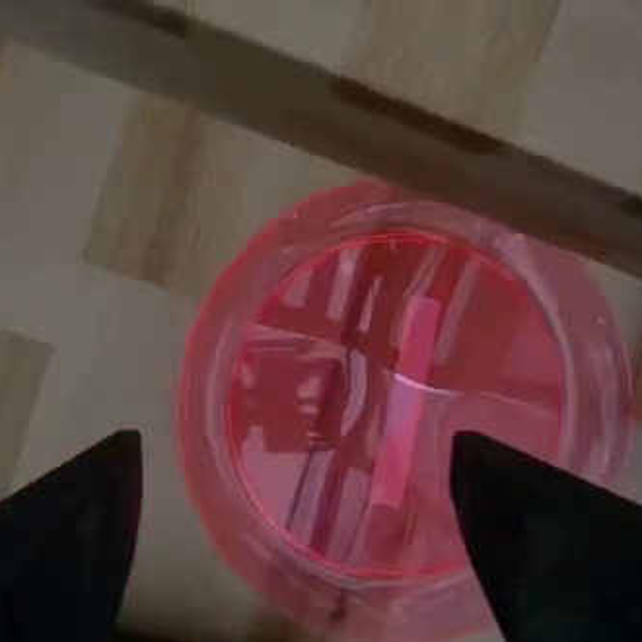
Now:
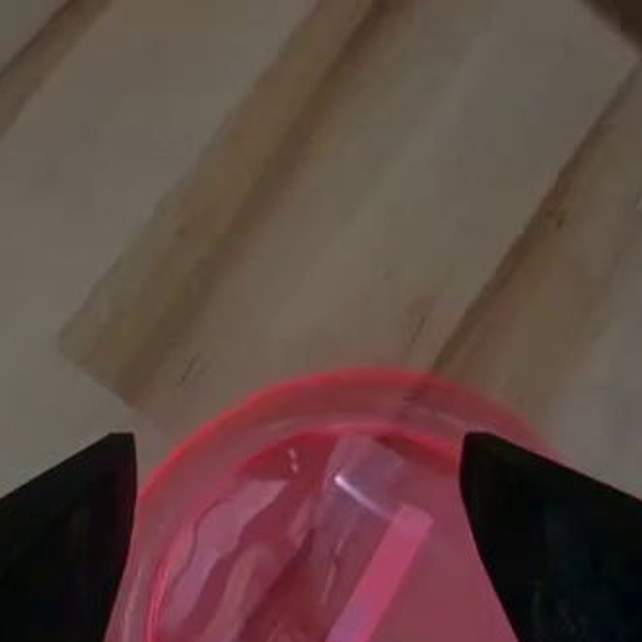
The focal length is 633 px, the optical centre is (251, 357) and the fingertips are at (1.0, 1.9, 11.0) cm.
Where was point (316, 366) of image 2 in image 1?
[297, 204]
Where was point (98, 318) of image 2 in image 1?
[110, 230]
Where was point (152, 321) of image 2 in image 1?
[151, 215]
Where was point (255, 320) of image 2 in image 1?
[233, 184]
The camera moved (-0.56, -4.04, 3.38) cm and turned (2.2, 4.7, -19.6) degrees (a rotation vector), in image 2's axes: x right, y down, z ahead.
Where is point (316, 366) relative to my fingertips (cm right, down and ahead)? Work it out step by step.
Match in image 1: (297, 204)
Lens distortion: small
Without the rotation = (297, 204) rotated by (-2.2, -4.7, 19.6) degrees = (290, 245)
Parallax in y = 245 - 366 = -121 px
Pixels from centre = 245 - 357 = -112 px
Depth = (focal length × move down - pixels from centre × move ahead) / parallax = (633 × (-4.04) - (-112) × 3.38) / (-121) = (-2557.32 - (-378.56)) / (-121) = -2178.76 / (-121) = 18.0 cm
Right of the camera = (x - centre x) × depth / focal length = (316 - 251) × 18.0 / 633 = 1.8 cm
Down from the camera = (y - centre y) × depth / focal length = (366 - 357) × 18.0 / 633 = 0.3 cm
Offset = (right, down, depth) - fingertips = (1.8, 0.3, 18.0) - (1.0, 1.9, 11.0) = (0.8, -1.6, 7.0) cm
Between the fingers? no
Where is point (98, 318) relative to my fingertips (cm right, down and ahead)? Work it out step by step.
Match in image 1: (110, 230)
Lens distortion: small
Without the rotation = (110, 230) rotated by (-2.2, -4.7, 19.6) degrees = (105, 203)
Parallax in y = 203 - 318 = -115 px
Pixels from centre = 203 - 357 = -154 px
Depth = (focal length × move down - pixels from centre × move ahead) / parallax = (633 × (-4.04) - (-154) × 3.38) / (-115) = (-2557.32 - (-520.52)) / (-115) = -2036.8 / (-115) = 17.7 cm
Right of the camera = (x - centre x) × depth / focal length = (98 - 251) × 17.7 / 633 = -4.3 cm
Down from the camera = (y - centre y) × depth / focal length = (318 - 357) × 17.7 / 633 = -1.1 cm
Offset = (right, down, depth) - fingertips = (-4.3, -1.1, 17.7) - (1.0, 1.9, 11.0) = (-5.3, -3.0, 6.7) cm
Between the fingers? no
